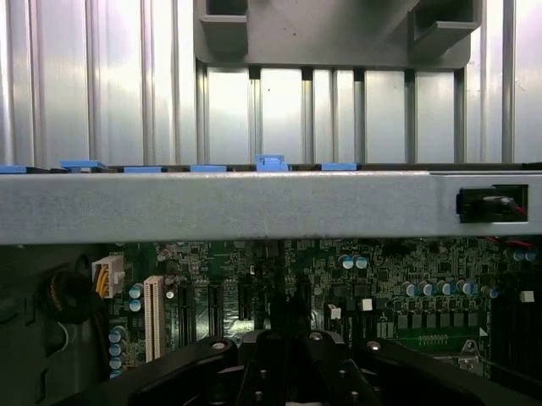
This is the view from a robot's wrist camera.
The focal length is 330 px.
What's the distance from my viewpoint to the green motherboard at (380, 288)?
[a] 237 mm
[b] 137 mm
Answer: [a] 237 mm
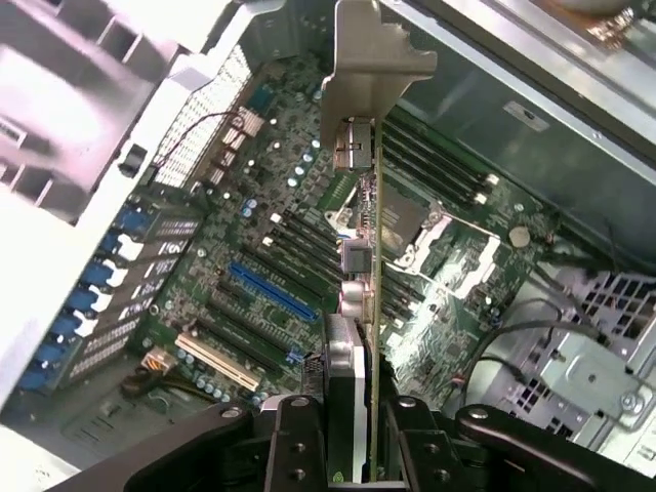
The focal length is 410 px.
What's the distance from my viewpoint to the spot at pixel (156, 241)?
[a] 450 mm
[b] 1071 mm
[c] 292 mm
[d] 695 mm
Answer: [c] 292 mm
